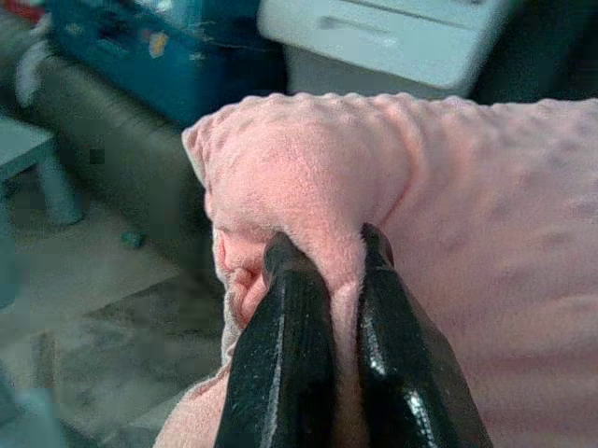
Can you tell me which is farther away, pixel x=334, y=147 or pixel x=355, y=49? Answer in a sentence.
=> Of pixel x=334, y=147 and pixel x=355, y=49, the one with the larger depth is pixel x=355, y=49.
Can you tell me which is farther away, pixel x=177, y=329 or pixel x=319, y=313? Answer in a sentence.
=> Of pixel x=177, y=329 and pixel x=319, y=313, the one with the larger depth is pixel x=177, y=329.
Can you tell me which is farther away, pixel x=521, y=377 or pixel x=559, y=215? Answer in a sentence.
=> Of pixel x=521, y=377 and pixel x=559, y=215, the one with the larger depth is pixel x=559, y=215.
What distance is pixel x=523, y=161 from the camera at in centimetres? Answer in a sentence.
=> In camera coordinates, pixel x=523, y=161 has a depth of 14.6 cm.
